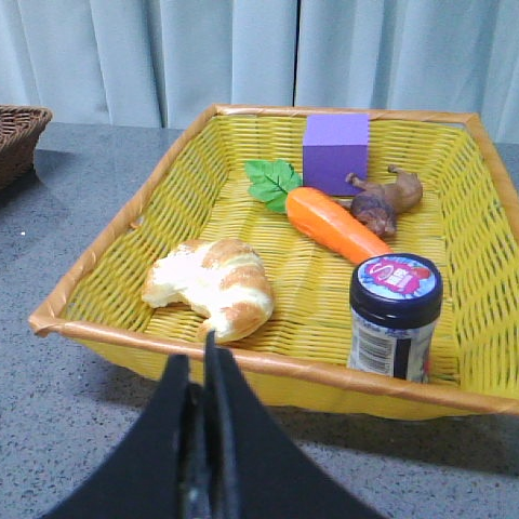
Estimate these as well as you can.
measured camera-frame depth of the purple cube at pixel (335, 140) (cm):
51
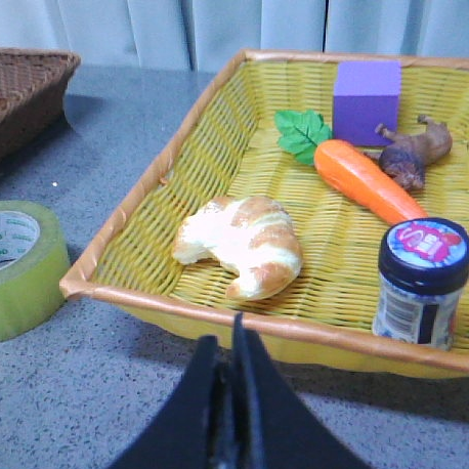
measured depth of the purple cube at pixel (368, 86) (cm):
48
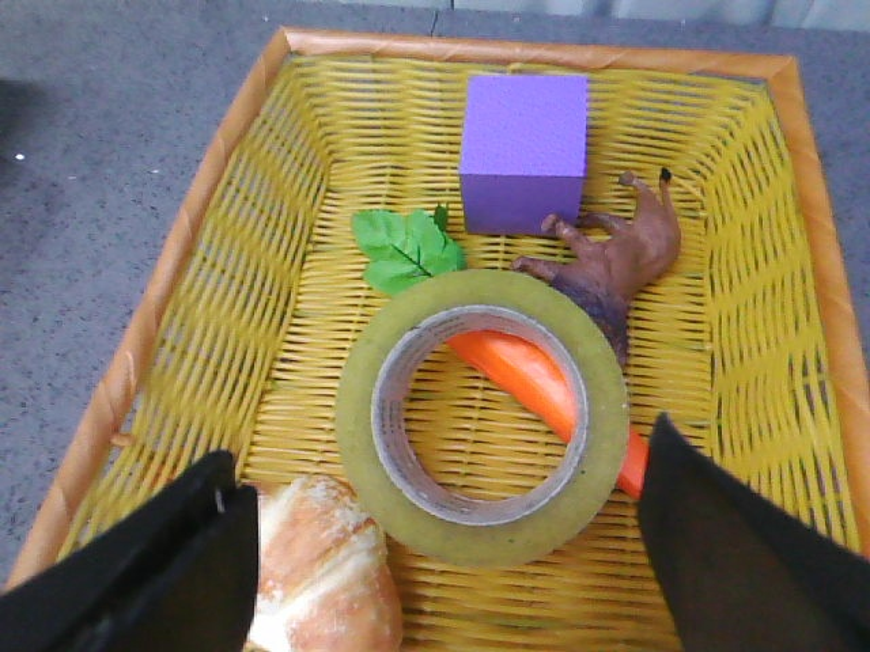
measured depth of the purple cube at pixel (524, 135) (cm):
32
